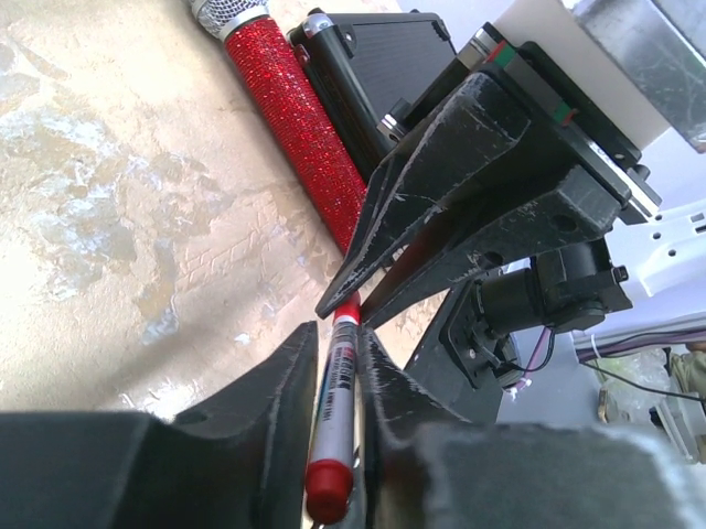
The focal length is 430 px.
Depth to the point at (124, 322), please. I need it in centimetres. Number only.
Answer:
20
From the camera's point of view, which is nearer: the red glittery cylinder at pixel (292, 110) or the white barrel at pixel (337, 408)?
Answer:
white barrel
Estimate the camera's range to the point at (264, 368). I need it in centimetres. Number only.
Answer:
10
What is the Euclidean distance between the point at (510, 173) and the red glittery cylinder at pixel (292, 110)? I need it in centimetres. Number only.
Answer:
19
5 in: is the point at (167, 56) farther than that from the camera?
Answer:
yes
